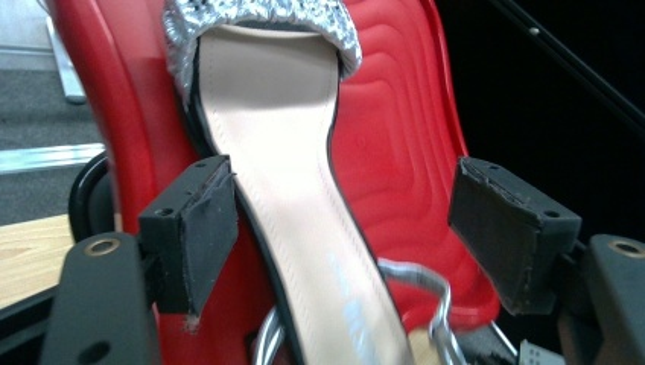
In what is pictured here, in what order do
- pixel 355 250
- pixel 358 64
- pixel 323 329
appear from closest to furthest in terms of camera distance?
pixel 323 329
pixel 355 250
pixel 358 64

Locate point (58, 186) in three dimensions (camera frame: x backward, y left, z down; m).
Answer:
(-1.072, 0.865, 0.012)

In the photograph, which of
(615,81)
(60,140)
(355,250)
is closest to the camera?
(355,250)

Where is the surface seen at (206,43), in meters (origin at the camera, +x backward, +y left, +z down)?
(-0.131, 0.046, -0.056)

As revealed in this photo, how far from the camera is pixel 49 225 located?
0.424 metres

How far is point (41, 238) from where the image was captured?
16.24 inches

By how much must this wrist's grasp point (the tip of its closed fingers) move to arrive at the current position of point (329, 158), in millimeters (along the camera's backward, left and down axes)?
(-45, 2, -6)

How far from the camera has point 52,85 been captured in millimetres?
1281

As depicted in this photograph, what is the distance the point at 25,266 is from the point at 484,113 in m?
1.198

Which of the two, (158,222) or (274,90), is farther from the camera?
(274,90)

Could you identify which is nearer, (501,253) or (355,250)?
(501,253)

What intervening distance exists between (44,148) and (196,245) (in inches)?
55.25

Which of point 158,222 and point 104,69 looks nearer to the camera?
point 158,222

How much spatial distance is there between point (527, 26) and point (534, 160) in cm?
40.1

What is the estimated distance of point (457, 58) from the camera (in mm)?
1144

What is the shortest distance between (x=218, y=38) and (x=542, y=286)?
0.136 metres

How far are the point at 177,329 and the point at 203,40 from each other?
0.362ft

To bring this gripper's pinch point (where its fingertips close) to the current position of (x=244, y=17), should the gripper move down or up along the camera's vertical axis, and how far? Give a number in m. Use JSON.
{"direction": "up", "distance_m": 0.062}

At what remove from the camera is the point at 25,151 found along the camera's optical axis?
3.567 feet

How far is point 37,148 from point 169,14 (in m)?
1.345

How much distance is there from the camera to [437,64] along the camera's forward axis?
0.289 meters

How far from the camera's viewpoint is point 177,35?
0.123 metres

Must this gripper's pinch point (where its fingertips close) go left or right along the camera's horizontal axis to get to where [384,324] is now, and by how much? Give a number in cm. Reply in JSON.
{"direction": "right", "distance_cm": 1.9}

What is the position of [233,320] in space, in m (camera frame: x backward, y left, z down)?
(-0.140, 0.038, 0.058)

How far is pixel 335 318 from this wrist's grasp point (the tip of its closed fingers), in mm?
54

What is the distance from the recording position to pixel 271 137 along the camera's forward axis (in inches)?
5.50

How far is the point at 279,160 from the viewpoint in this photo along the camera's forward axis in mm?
136
